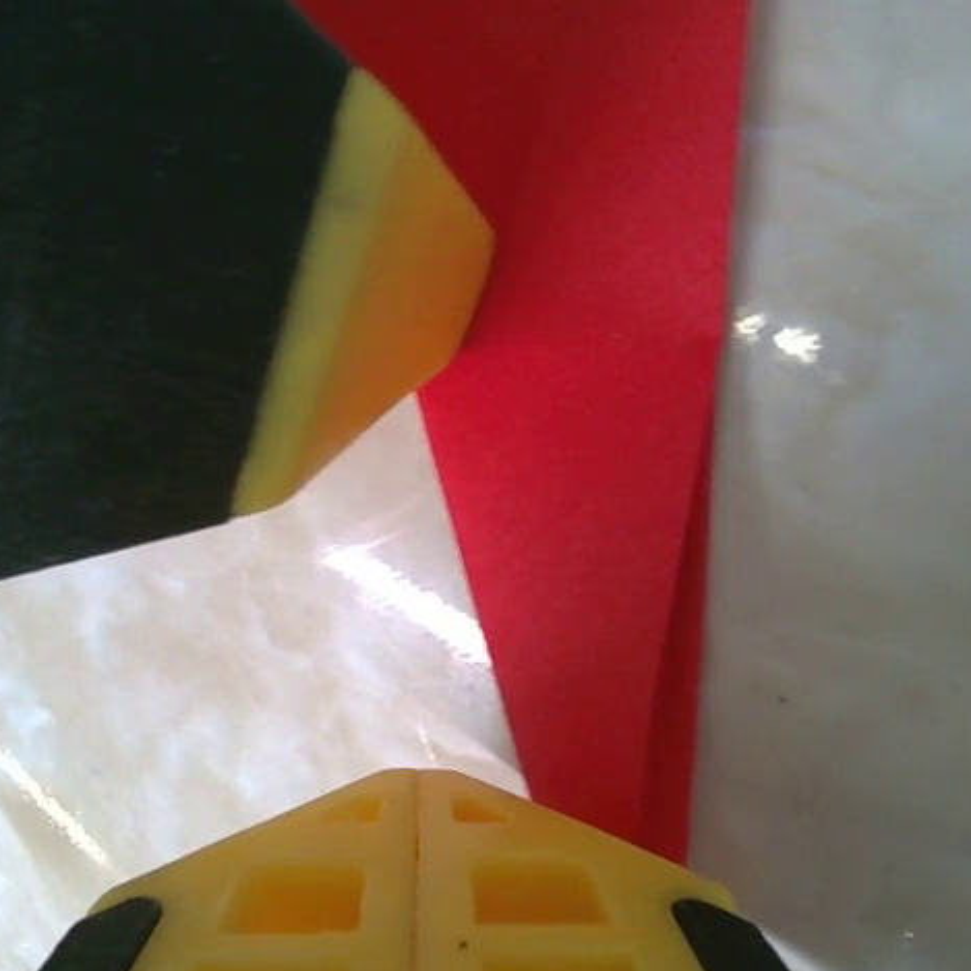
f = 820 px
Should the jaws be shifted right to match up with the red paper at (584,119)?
yes
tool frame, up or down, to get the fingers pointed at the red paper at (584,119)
up
